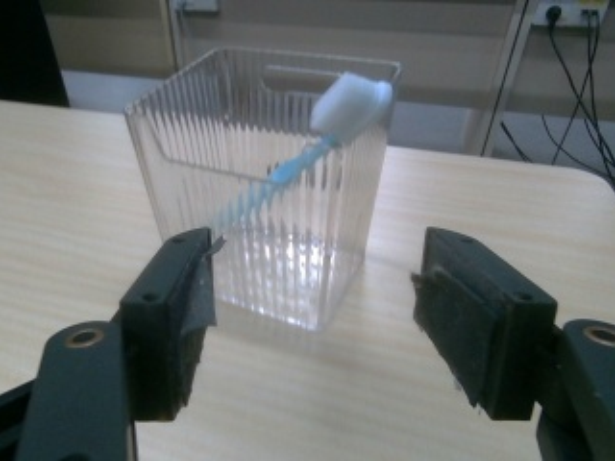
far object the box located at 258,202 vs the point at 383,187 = the point at 383,187
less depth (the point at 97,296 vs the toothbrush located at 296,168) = the toothbrush located at 296,168
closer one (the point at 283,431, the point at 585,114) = the point at 283,431
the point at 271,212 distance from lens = 0.184 meters
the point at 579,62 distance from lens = 1.265 meters
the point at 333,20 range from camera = 1.302 meters
